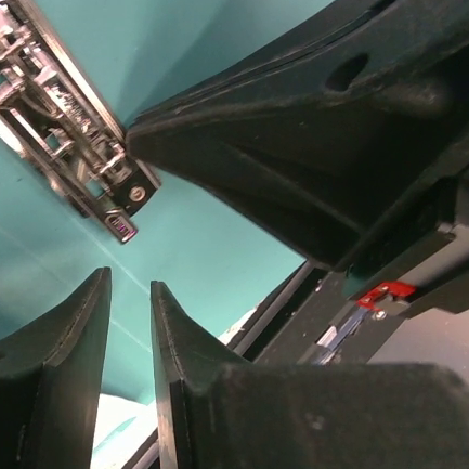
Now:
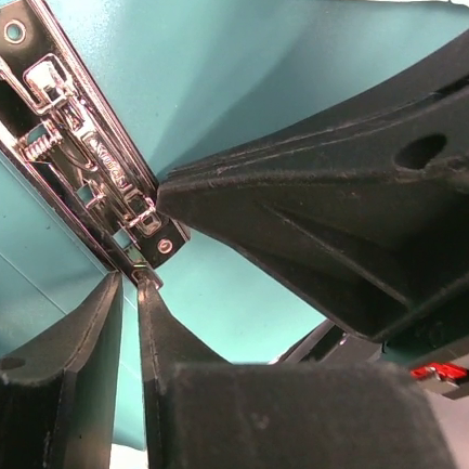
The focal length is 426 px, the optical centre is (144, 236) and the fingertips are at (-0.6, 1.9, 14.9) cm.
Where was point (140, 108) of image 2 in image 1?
[98, 53]
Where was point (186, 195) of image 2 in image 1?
[151, 138]
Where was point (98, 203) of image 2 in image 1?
[66, 151]
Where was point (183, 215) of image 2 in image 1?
[152, 158]
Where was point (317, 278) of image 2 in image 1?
[283, 213]
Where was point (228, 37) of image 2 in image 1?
out of view
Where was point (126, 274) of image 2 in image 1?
[100, 220]
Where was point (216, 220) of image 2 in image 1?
[182, 161]
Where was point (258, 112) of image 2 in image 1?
[215, 50]
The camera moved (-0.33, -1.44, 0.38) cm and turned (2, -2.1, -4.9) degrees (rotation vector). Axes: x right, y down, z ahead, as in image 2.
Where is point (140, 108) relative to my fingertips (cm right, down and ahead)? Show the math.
In image 1: (98, 53)
Lens distortion: small
With the camera's turn undone = (98, 53) rotated by (-2, 2.1, 4.9) degrees = (129, 68)
Parallax in y = 68 − 108 = -40 px
Pixels from centre = 68 − 236 = -168 px
Depth = (focal length × move down − pixels from centre × move ahead) ÷ parallax = (426 × (-1.44) − (-168) × 0.38) ÷ (-40) = (-613.44 − (-63.84)) ÷ (-40) = -549.6 ÷ (-40) = 13.7 cm
Right of the camera = (x − centre x) × depth ÷ focal length = (140 − 144) × 13.7 ÷ 426 = -0.1 cm
Down from the camera = (y − centre y) × depth ÷ focal length = (108 − 236) × 13.7 ÷ 426 = -4.1 cm
From the fingertips = (right, down, depth) − fingertips = (-0.1, -4.1, 13.7) − (-0.6, 1.9, 14.9) = (0.5, -6.0, -1.2) cm
Between the fingers? no
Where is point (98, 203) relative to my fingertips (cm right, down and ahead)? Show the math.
In image 1: (66, 151)
Lens distortion: small
With the camera's turn undone = (66, 151) rotated by (-2, 2.1, 4.9) degrees = (89, 161)
Parallax in y = 161 − 203 = -42 px
Pixels from centre = 161 − 236 = -75 px
Depth = (focal length × move down − pixels from centre × move ahead) ÷ parallax = (426 × (-1.44) − (-75) × 0.38) ÷ (-42) = (-613.44 − (-28.5)) ÷ (-42) = -584.94 ÷ (-42) = 13.9 cm
Right of the camera = (x − centre x) × depth ÷ focal length = (98 − 144) × 13.9 ÷ 426 = -1.5 cm
Down from the camera = (y − centre y) × depth ÷ focal length = (203 − 236) × 13.9 ÷ 426 = -1.1 cm
From the fingertips = (right, down, depth) − fingertips = (-1.5, -1.1, 13.9) − (-0.6, 1.9, 14.9) = (-0.9, -3.0, -1.0) cm
Between the fingers? no
